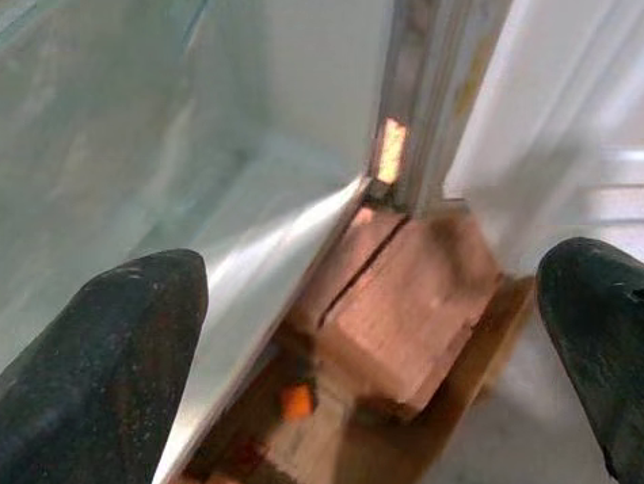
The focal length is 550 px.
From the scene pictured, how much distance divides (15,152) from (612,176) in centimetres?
25.7

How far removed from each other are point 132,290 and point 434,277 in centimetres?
37.1

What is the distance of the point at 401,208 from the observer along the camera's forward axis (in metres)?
0.438

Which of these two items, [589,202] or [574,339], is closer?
[574,339]

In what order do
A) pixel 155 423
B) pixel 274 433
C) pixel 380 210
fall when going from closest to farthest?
1. pixel 155 423
2. pixel 380 210
3. pixel 274 433

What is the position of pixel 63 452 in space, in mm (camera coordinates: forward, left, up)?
(58, 27, -22)

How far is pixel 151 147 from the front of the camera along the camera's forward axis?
1.022 feet

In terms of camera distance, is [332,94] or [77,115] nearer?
[77,115]

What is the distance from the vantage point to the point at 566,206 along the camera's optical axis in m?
0.273

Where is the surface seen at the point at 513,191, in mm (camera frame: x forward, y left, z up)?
(318, -112, 29)

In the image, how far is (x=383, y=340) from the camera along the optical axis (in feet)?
1.344

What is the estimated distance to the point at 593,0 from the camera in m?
0.216

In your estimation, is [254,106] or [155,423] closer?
[155,423]

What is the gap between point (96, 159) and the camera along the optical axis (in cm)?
28.0

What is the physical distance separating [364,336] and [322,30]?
0.709 feet

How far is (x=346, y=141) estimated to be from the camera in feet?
1.273

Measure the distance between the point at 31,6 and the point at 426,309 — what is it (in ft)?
1.052

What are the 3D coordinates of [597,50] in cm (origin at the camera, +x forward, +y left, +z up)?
(22.1, -11.3, 7.9)

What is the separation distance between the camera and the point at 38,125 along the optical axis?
0.761ft

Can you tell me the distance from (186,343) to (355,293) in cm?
33.3

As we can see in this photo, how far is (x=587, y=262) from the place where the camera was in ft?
0.281

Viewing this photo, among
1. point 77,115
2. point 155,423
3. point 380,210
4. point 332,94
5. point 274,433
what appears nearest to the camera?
point 155,423
